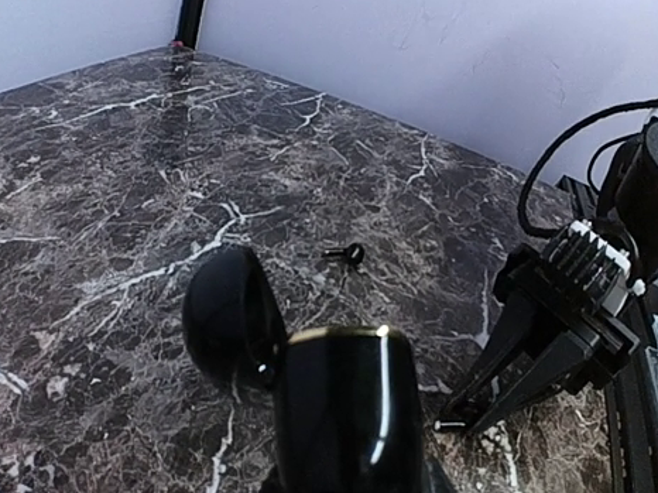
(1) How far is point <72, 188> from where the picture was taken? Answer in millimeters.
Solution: 371
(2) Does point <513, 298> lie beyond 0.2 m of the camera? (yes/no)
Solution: Yes.
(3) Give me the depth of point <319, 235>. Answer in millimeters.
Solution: 411
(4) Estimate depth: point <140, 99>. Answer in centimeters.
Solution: 54.8
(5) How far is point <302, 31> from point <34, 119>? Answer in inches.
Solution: 19.2
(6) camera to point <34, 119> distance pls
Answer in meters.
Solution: 0.447
